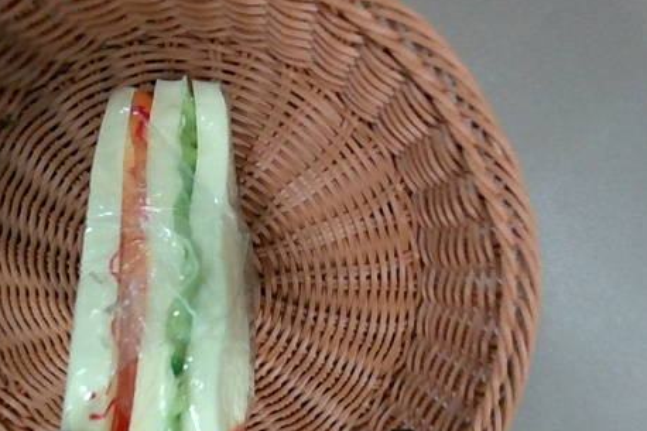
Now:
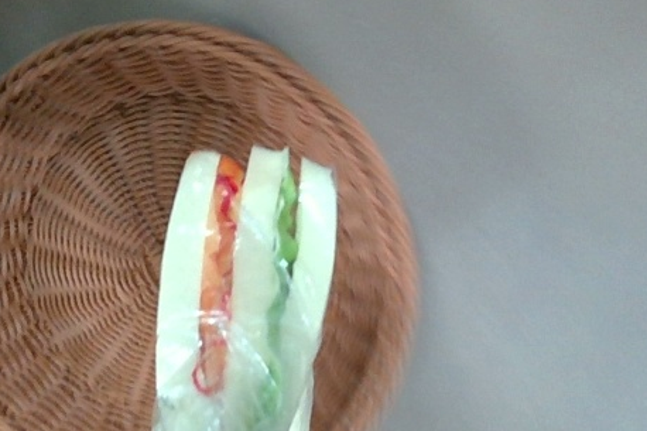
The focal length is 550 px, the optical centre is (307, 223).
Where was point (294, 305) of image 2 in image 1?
moved
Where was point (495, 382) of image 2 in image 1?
[620, 354]
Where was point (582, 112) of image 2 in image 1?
out of view
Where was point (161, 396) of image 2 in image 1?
moved
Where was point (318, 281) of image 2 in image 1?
moved
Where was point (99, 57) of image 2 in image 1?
out of view
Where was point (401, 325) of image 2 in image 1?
[527, 309]
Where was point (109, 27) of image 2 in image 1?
out of view
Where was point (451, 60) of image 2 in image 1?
out of view
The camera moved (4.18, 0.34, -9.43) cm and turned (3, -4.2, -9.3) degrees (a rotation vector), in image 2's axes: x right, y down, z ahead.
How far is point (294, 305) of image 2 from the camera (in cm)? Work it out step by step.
Match in image 1: it moved, so can't triangulate
Depth by eye ≈ 13.6 cm
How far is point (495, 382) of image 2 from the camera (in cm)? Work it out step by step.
Match in image 1: (620, 354)
Lens distortion: small
Without the rotation = (620, 354) rotated by (-3, 4.2, 9.3) degrees = (652, 447)
Parallax in x = 652 - 495 = 157 px
Pixels from centre = 652 - 307 = 345 px
Depth = (focal length · move right - pixels from centre · move ahead) / parallax = (550 · 4.18 - 345 · (-9.43)) / 157 = (2299 - (-3253.35)) / 157 = 5552.35 / 157 = 35.4 cm
